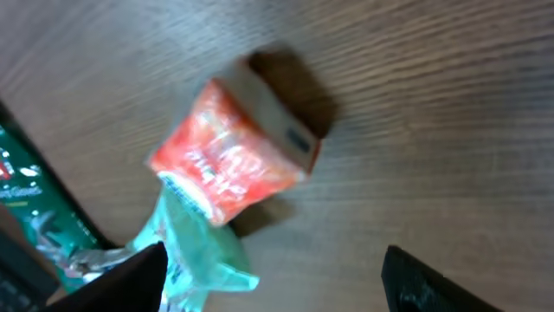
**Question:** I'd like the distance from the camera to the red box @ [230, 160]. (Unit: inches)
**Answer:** About 4.3 in.

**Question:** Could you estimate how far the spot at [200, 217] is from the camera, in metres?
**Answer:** It's roughly 0.157 m from the lens.

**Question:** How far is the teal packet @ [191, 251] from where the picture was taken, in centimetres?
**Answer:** Roughly 15.6 cm.

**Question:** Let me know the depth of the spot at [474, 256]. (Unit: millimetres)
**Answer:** It's about 129 mm away.

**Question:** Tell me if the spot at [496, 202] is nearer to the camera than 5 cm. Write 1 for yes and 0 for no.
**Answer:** 0

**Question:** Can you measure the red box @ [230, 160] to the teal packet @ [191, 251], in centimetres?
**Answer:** My estimate is 7.5 cm.

